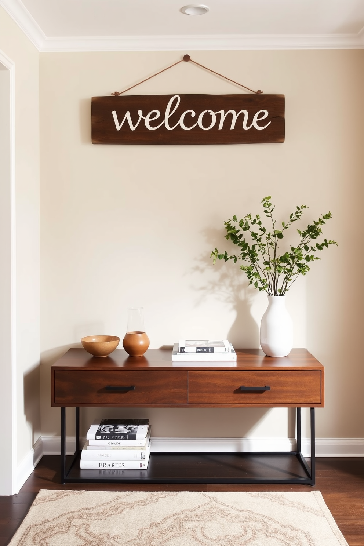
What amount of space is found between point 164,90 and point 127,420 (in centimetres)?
204

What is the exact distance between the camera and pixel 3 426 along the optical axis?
2.35 meters

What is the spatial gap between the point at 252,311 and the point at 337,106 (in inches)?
53.4

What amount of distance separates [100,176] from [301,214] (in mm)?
1261

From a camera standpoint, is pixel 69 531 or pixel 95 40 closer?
pixel 69 531

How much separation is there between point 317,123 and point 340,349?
4.59 ft

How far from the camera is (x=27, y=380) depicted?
8.50ft

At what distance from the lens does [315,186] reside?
2750 mm

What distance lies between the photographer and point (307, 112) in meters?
2.74

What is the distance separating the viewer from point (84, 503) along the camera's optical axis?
2229 mm

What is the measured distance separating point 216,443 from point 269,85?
2237 mm

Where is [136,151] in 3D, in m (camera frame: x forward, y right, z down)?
(2.76, -0.28, -0.75)

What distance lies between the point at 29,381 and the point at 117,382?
599 mm

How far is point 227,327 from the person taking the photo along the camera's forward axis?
2795mm

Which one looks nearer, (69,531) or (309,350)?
(69,531)

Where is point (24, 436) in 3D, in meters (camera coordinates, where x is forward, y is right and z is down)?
(2.55, -0.90, 0.93)

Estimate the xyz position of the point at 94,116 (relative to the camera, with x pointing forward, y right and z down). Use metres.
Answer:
(2.72, -0.54, -0.95)

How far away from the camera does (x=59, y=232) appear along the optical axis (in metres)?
2.79

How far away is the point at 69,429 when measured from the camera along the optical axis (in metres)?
2.84

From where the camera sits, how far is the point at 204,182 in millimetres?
2760

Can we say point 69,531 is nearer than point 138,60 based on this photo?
Yes
